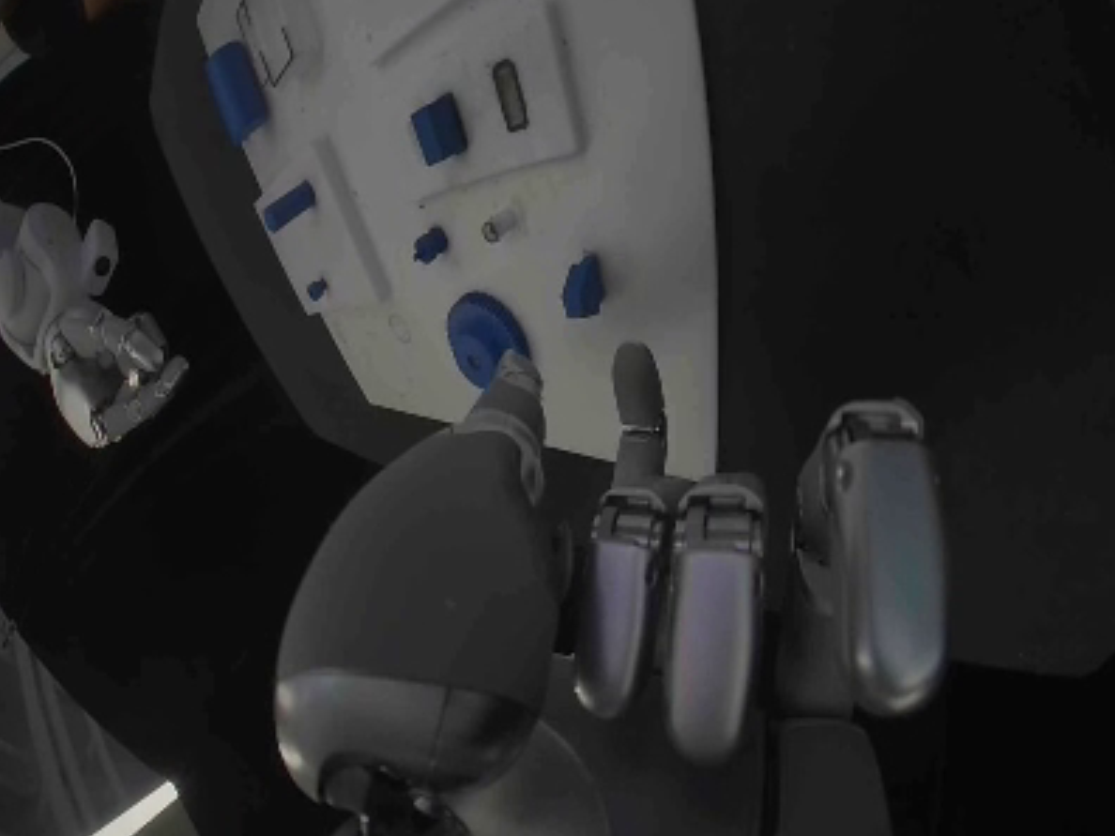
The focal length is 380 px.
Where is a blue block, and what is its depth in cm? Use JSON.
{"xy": [435, 122], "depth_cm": 14.2}
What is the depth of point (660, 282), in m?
0.169
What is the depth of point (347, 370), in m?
0.416
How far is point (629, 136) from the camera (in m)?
0.134
